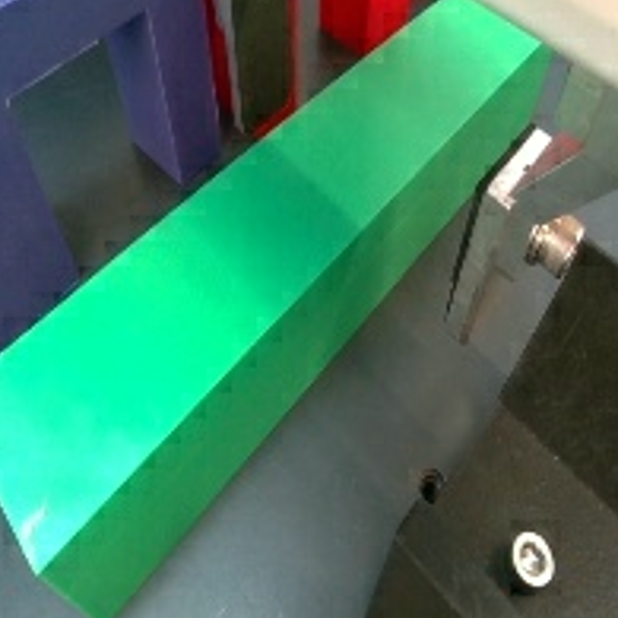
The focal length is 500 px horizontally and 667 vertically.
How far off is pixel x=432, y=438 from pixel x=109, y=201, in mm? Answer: 126 millimetres
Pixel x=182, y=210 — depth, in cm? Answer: 13 centimetres
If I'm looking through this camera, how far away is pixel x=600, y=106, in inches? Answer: 3 inches
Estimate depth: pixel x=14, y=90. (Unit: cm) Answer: 12 centimetres
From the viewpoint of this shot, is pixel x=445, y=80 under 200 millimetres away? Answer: yes
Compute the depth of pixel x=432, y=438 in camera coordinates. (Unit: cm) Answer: 14 centimetres
